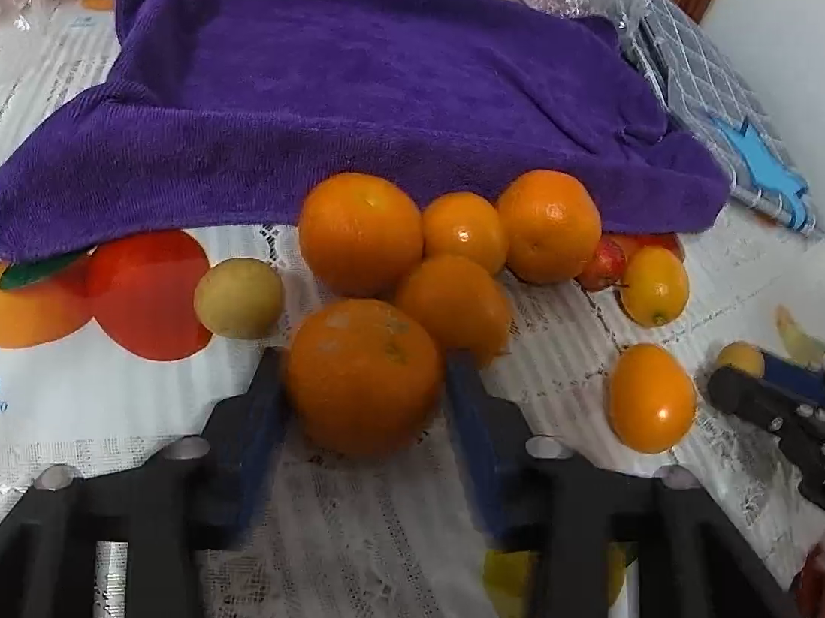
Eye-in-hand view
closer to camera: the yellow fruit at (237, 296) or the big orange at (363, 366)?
In the comparison between the yellow fruit at (237, 296) and the big orange at (363, 366), the closer to the camera is the big orange.
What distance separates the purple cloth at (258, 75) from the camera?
Relative to the camera, the purple cloth at (258, 75) sits at a depth of 218 mm.
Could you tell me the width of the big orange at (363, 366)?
A gripper closing on the big orange at (363, 366) needs an opening of about 38 mm.
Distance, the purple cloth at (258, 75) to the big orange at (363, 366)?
A string stretched from the purple cloth at (258, 75) to the big orange at (363, 366) would measure 170 mm.
